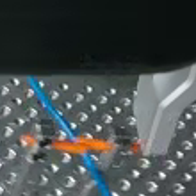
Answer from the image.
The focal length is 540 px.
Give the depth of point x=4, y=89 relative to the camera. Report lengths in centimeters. Looks like 40.8 cm.
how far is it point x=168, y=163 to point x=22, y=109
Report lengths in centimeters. 11.4 cm
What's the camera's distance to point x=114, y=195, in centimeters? About 37.3 cm.
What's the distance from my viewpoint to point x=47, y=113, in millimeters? The camera is 403 mm from point x=47, y=113.
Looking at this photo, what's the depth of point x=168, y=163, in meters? Its depth is about 0.411 m.
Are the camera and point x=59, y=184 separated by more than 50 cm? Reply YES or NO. NO
